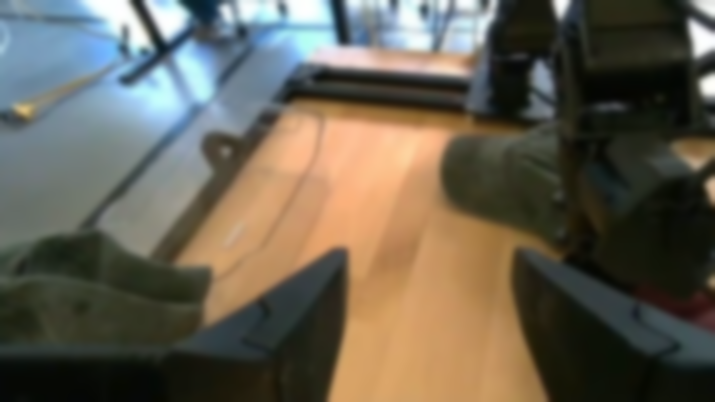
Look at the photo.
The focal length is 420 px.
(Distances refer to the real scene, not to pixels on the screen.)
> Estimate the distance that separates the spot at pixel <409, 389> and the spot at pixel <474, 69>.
approx. 20.8in
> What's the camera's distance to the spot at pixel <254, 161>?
approx. 25.0in
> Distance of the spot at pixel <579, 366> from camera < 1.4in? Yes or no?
no
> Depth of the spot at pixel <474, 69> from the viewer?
approx. 27.5in
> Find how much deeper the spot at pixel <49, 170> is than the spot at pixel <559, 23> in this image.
approx. 75.4in
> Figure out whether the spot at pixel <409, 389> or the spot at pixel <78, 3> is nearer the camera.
the spot at pixel <409, 389>
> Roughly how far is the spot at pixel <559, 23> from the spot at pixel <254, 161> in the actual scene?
approx. 18.3in
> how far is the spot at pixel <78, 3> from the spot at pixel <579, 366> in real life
approx. 182.4in
